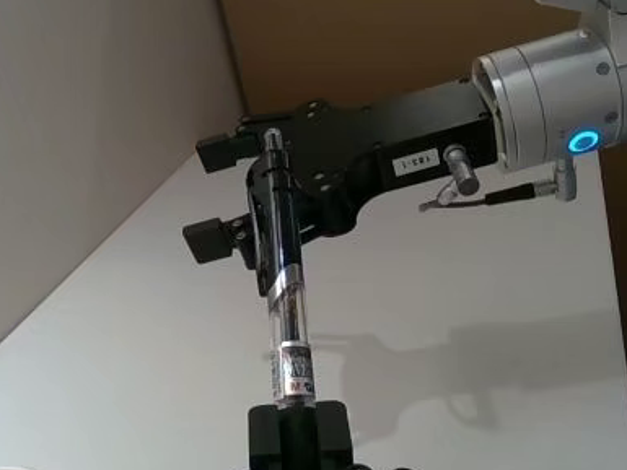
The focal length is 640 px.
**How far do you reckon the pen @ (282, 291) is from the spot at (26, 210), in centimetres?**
Straight line: 49.8 centimetres.

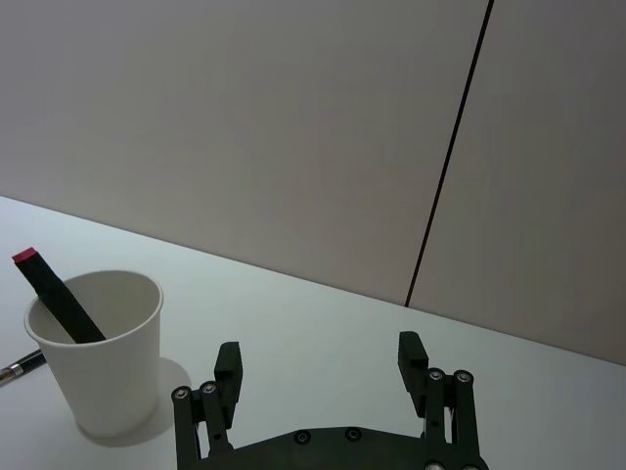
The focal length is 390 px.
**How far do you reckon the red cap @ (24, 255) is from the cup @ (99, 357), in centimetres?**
Straight line: 9.1 centimetres.

